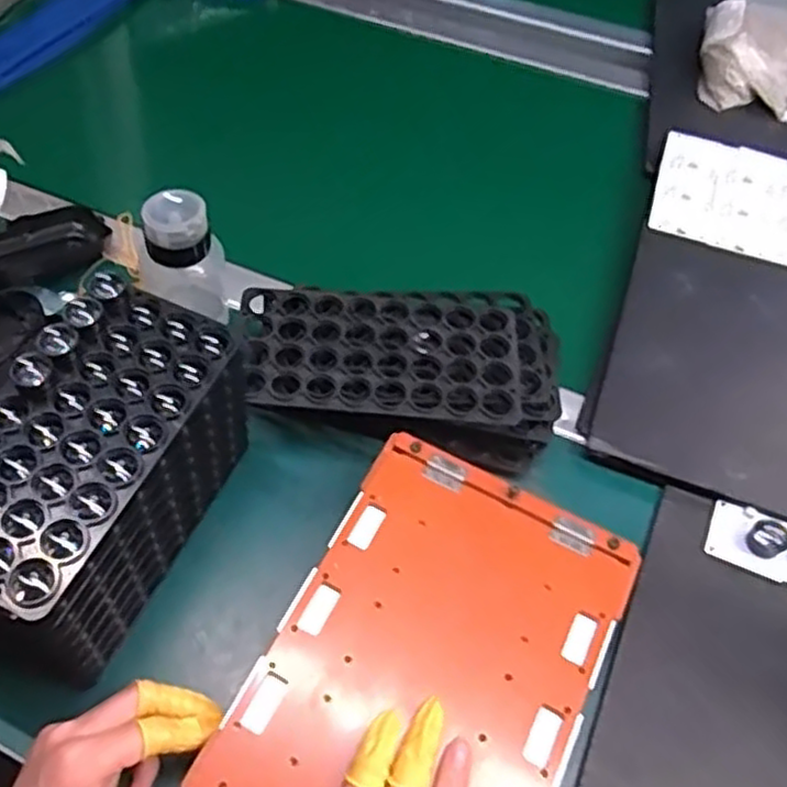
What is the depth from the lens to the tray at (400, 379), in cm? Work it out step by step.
Opposite edges: (248, 379), (560, 387)
True size across the line of sight: about 22.3 cm
Size in the image = sqrt((560 - 248)^2 + (387 - 379)^2) = 312 px
Focal length: about 770 px
Depth = focal length * true size / size in the image = 770 * 22.3 / 312 = 55.0 cm
